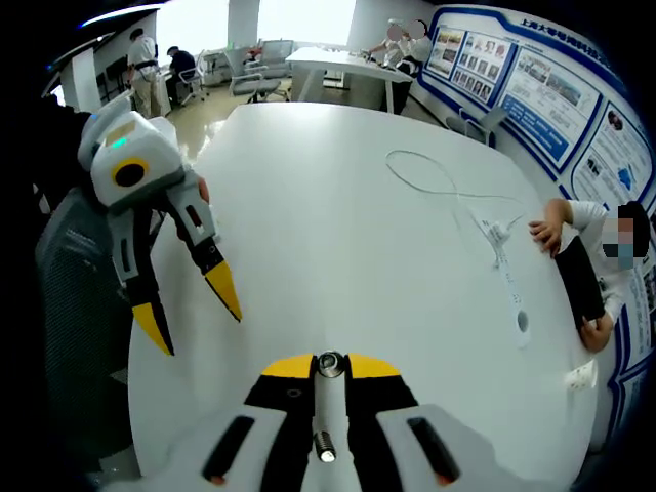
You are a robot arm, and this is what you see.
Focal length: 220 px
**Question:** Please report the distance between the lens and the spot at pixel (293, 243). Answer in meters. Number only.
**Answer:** 0.278

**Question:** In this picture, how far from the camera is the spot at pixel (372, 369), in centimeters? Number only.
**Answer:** 8.5

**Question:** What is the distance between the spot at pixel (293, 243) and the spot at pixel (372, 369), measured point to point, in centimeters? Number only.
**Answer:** 21.4

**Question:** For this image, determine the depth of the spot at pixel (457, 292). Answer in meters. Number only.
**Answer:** 0.270

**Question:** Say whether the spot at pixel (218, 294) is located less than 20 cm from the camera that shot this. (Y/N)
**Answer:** Y.

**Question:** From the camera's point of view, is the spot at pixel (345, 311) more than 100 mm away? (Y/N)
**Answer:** Y.

